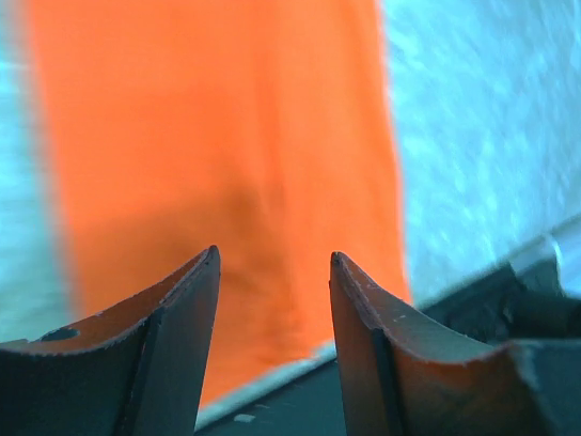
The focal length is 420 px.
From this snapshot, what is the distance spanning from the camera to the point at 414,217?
0.335 m

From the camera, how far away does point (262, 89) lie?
0.249 m

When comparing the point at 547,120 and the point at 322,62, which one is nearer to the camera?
the point at 322,62

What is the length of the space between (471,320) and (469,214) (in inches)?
3.78

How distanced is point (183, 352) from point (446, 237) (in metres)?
0.305

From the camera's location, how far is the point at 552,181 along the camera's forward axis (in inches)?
18.70

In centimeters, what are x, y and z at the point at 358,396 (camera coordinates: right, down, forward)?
(1.5, 3.9, 9.1)

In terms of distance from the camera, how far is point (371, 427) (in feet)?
0.256

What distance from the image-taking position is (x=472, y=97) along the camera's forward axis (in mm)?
375

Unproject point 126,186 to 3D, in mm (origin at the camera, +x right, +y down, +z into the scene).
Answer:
(-81, -16, 206)

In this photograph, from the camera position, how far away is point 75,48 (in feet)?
0.626

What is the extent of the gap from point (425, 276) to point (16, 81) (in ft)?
1.002

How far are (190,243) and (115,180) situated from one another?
0.050m

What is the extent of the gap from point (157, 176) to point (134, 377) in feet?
0.513

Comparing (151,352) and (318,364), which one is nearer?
(151,352)

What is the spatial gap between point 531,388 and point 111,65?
0.216 m

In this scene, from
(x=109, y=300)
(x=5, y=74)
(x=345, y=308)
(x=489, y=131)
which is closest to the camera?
(x=345, y=308)

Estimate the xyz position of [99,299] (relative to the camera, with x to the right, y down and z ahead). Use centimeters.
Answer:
(-9.2, 3.9, 20.1)

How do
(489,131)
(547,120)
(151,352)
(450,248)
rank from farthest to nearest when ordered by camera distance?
(547,120) → (489,131) → (450,248) → (151,352)

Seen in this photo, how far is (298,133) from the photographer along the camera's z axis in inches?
10.46

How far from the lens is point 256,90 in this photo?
24.7 centimetres

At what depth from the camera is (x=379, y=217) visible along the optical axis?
0.310m

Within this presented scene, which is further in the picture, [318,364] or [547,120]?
[547,120]
